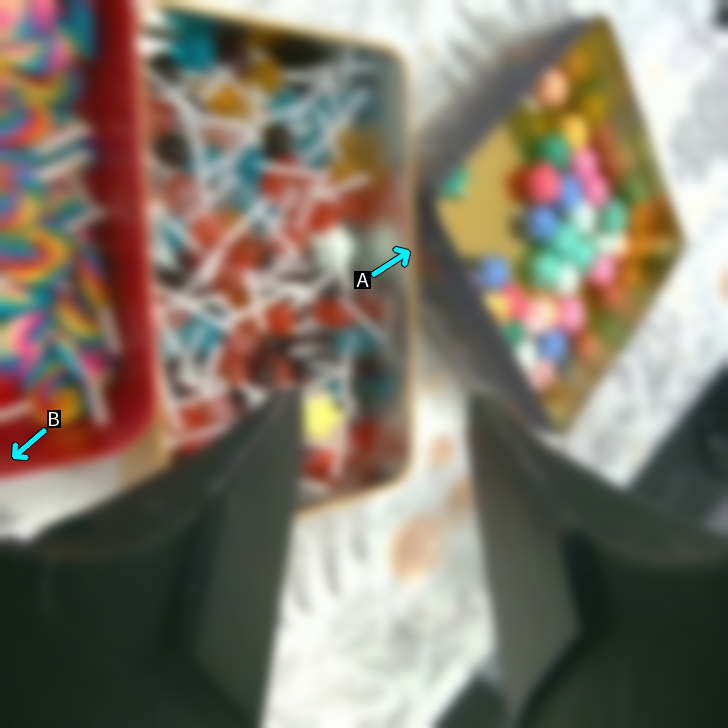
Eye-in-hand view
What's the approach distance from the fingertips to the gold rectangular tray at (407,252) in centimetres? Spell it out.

Thirteen centimetres.

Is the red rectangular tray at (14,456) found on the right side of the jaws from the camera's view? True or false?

False.

